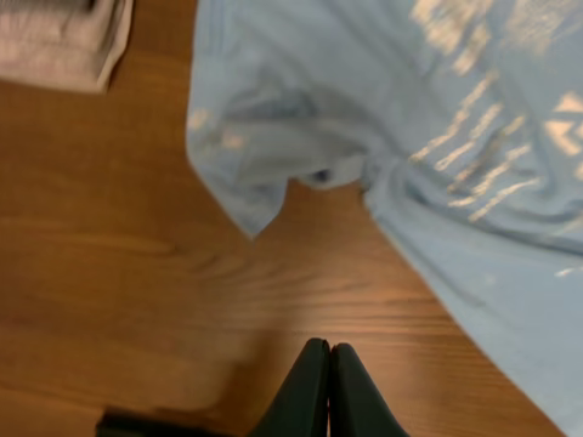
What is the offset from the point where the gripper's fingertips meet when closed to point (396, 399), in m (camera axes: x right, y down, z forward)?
(0.099, 0.152, 0.299)

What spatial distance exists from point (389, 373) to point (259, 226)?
197 mm

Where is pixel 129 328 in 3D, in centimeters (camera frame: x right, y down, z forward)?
(-16.0, 11.0, 41.0)

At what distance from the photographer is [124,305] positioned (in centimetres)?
40.3

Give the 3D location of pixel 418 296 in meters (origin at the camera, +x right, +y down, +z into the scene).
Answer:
(0.120, 0.074, 0.361)

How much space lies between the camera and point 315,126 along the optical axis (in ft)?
1.083

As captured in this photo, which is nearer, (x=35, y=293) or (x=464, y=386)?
(x=464, y=386)

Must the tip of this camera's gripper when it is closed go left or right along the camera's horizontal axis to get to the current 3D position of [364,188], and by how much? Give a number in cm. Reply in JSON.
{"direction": "right", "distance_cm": 5.5}

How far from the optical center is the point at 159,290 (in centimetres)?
39.4

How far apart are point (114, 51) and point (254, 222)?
177 mm

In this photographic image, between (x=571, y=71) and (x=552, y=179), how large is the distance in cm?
8.7

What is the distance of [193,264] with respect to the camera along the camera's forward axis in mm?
382

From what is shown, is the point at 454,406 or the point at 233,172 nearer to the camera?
the point at 233,172

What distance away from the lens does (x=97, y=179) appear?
1.215 ft

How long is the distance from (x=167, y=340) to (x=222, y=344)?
0.186 ft

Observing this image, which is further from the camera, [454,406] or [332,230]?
[454,406]

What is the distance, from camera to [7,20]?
1.011ft

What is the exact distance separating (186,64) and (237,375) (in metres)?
0.298

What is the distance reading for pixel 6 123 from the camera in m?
0.368

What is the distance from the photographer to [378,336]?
1.239ft

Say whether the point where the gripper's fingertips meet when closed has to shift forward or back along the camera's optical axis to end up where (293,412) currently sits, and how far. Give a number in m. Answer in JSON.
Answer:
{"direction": "back", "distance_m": 0.034}

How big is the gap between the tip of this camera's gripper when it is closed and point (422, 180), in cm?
26.4

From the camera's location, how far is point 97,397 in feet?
1.435

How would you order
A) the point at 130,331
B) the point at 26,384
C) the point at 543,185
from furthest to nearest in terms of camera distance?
the point at 26,384, the point at 130,331, the point at 543,185

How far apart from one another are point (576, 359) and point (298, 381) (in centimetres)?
41.1

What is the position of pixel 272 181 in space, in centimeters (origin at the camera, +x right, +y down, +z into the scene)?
(-1.5, -3.2, 34.8)

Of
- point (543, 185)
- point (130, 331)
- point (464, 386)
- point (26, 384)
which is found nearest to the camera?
point (543, 185)
